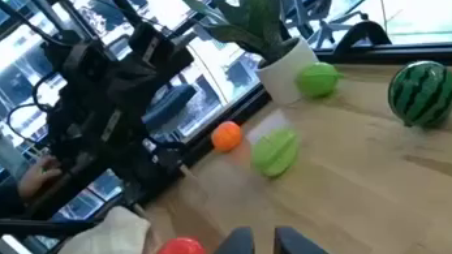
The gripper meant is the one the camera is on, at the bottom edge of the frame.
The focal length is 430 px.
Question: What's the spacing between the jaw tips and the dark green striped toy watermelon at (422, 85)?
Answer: about 353 millimeters

